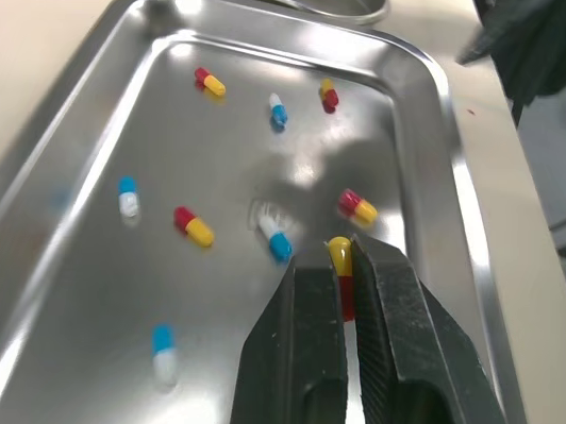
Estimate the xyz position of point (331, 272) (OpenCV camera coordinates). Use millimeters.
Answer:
(9, 11, 74)

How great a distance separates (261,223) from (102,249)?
0.069 metres

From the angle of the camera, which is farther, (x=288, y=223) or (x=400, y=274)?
(x=288, y=223)

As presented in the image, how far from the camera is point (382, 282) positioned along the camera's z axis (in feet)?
0.240

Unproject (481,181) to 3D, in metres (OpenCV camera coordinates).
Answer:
(0.120, -0.019, 0.247)

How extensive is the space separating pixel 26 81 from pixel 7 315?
0.135 m

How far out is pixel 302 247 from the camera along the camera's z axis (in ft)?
0.650

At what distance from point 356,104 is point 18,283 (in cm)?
20.7

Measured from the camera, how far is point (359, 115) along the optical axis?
26.4cm

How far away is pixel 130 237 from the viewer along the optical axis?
0.609 ft

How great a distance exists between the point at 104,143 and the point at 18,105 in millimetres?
49

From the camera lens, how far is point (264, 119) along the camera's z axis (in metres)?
0.246

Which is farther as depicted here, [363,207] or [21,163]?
[363,207]

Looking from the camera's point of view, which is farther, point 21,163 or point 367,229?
point 367,229

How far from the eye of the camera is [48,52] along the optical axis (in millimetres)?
244

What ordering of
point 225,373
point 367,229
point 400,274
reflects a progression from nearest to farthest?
point 400,274 < point 225,373 < point 367,229

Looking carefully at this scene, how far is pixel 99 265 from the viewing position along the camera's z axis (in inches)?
6.90

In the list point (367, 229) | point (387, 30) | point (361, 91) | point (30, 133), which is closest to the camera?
point (30, 133)

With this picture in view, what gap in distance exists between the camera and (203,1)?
0.275 metres

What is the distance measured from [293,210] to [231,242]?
36 millimetres

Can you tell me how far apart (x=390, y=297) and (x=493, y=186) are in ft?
0.687

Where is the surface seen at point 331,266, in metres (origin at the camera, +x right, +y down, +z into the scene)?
(0.009, 0.010, 0.076)

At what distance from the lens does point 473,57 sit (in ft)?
0.526
